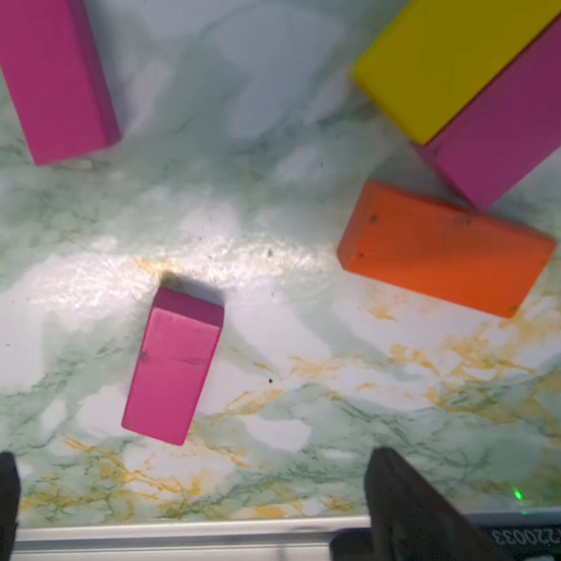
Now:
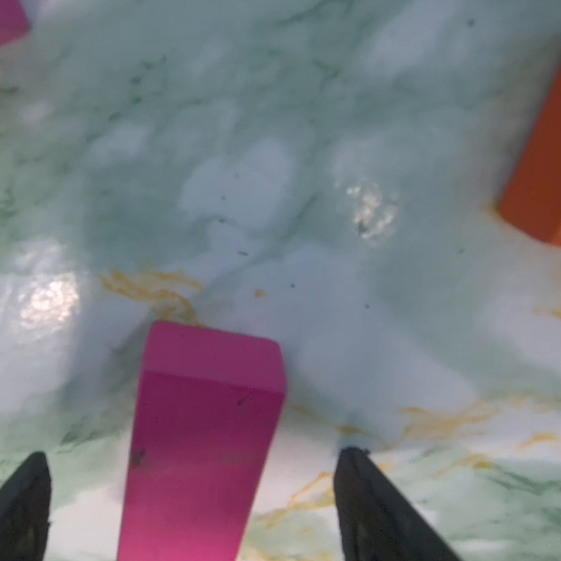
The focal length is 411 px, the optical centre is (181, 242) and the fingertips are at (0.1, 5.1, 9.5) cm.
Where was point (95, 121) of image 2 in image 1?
[144, 183]
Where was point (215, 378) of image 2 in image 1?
[186, 317]
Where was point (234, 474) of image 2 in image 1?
[192, 374]
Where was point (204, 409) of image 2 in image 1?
[179, 333]
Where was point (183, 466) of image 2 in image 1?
[165, 366]
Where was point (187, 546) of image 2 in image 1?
[162, 416]
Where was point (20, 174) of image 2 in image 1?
[103, 202]
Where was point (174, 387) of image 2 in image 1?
[166, 320]
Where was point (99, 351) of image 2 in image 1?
[128, 300]
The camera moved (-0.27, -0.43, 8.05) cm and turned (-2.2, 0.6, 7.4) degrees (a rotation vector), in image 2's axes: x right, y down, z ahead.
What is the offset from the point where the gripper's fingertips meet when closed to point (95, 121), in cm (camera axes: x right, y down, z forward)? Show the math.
In image 1: (144, 183)
Lens distortion: small
Corrected for the turn = (144, 183) rotated by (2.2, -0.6, -7.4) degrees = (131, 172)
Shift in y = 172 - 121 = 51 px
Pixels from centre = 172 - 242 = -70 px
Depth = (focal length * move down - pixels from centre * move ahead) / shift = (411 * (-0.43) - (-70) * 8.05) / 51 = (-176.73 - (-563.5)) / 51 = 386.77 / 51 = 7.6 cm
Right of the camera = (x - centre x) * depth / focal length = (95 - 181) * 7.6 / 411 = -1.6 cm
Down from the camera = (y - centre y) * depth / focal length = (121 - 242) * 7.6 / 411 = -2.2 cm
From the fingertips = (right, down, depth) - fingertips = (-1.6, -2.2, 7.6) - (0.1, 5.1, 9.5) = (-1.7, -7.3, -1.9) cm
Would closing now pinch that exact spot? no
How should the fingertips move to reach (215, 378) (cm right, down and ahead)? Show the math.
In image 1: (186, 317)
Lens distortion: small
Corrected for the turn = (186, 317) rotated by (2.2, -0.6, -7.4) degrees = (190, 300)
Shift in y = 300 - 378 = -78 px
Pixels from centre = 300 - 242 = 58 px
Depth = (focal length * move down - pixels from centre * move ahead) / shift = (411 * (-0.43) - 58 * 8.05) / (-78) = (-176.73 - 466.9) / (-78) = -643.63 / (-78) = 8.3 cm
Right of the camera = (x - centre x) * depth / focal length = (215 - 181) * 8.3 / 411 = 0.7 cm
Down from the camera = (y - centre y) * depth / focal length = (378 - 242) * 8.3 / 411 = 2.7 cm
From the fingertips = (right, down, depth) - fingertips = (0.7, 2.7, 8.3) - (0.1, 5.1, 9.5) = (0.6, -2.4, -1.2) cm
Would closing now pinch that exact spot? no
